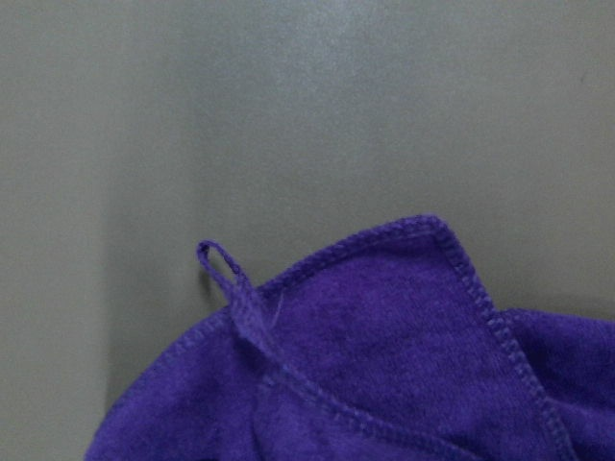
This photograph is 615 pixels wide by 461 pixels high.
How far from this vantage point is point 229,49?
16.3cm

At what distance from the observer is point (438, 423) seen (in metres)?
0.14

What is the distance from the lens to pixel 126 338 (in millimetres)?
157

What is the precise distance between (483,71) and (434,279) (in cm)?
8.1

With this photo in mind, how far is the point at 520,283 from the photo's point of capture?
16.4 centimetres

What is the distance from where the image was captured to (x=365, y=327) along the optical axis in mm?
149

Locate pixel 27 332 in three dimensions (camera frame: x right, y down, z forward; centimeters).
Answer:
(-9.9, 3.7, 15.6)

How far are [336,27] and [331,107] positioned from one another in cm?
3.0

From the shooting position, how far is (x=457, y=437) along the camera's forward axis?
143 mm

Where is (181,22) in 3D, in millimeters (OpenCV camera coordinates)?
(-47, -76, 163)

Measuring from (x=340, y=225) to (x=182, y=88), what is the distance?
0.08m

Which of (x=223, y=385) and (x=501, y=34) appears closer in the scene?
(x=223, y=385)

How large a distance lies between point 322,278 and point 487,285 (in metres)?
0.06

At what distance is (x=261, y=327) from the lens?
14.5 cm

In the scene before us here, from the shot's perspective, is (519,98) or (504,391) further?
(519,98)

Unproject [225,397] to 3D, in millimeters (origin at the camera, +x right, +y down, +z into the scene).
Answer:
(-27, 54, 142)

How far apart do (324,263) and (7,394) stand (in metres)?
0.12

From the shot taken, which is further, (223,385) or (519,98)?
(519,98)

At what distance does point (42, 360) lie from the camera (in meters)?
0.16

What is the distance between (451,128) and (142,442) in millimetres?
149

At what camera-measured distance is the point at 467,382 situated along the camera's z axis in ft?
0.48
